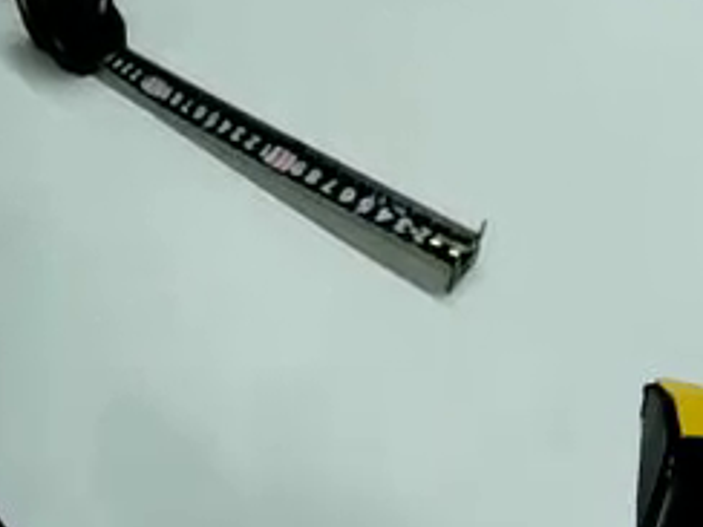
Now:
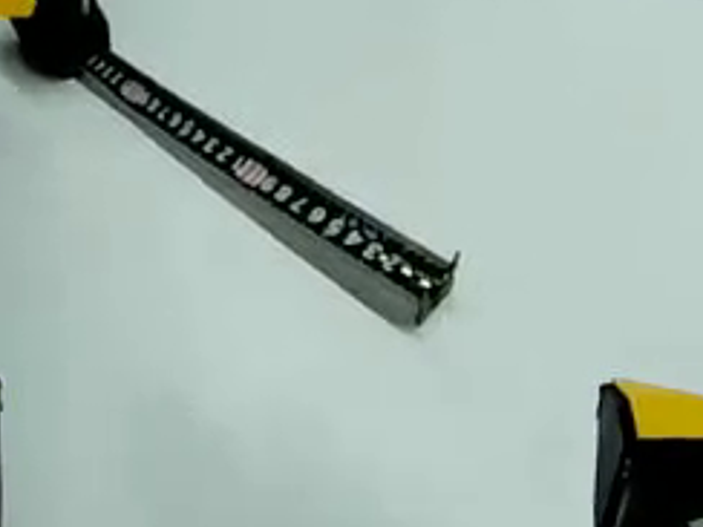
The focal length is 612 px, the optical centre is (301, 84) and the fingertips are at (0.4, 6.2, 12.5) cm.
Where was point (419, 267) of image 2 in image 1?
[448, 238]
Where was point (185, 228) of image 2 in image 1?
[212, 213]
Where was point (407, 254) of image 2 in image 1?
[435, 227]
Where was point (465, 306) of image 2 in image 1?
[490, 275]
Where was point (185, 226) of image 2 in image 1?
[212, 211]
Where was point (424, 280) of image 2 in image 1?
[453, 250]
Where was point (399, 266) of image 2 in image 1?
[428, 238]
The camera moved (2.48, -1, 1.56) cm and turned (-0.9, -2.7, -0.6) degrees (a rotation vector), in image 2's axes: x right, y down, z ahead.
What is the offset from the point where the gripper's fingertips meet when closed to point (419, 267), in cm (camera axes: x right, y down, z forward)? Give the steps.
Match in image 1: (448, 238)
Lens distortion: small
Corrected for the turn = (448, 238) rotated by (0.9, 2.7, 0.6) degrees = (477, 231)
Disparity in x = 477 - 419 = 58 px
Pixels from centre = 477 - 301 = 176 px
Depth = (focal length * move right - pixels from centre * move ahead) / disparity = (612 * 2.48 - 176 * 1.56) / 58 = (1517.76 - 274.56) / 58 = 1243.2 / 58 = 21.4 cm
Right of the camera ≈ 4.3 cm
Down from the camera ≈ 6.7 cm
From the fingertips = (right, down, depth) - fingertips = (4.3, 6.7, 21.4) - (0.4, 6.2, 12.5) = (3.9, 0.5, 8.9) cm
If I closed now, would that point be between the fingertips? no
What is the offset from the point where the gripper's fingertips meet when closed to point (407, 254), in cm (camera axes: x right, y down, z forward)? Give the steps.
Match in image 1: (435, 227)
Lens distortion: small
Corrected for the turn = (435, 227) rotated by (0.9, 2.7, 0.6) degrees = (464, 220)
Disparity in x = 464 - 407 = 57 px
Pixels from centre = 464 - 301 = 163 px
Depth = (focal length * move right - pixels from centre * move ahead) / disparity = (612 * 2.48 - 163 * 1.56) / 57 = (1517.76 - 254.28) / 57 = 1263.48 / 57 = 22.2 cm
Right of the camera ≈ 4.0 cm
Down from the camera ≈ 6.4 cm
From the fingertips = (right, down, depth) - fingertips = (4.0, 6.4, 22.2) - (0.4, 6.2, 12.5) = (3.6, 0.2, 9.7) cm
If I closed now, would that point be between the fingertips? no
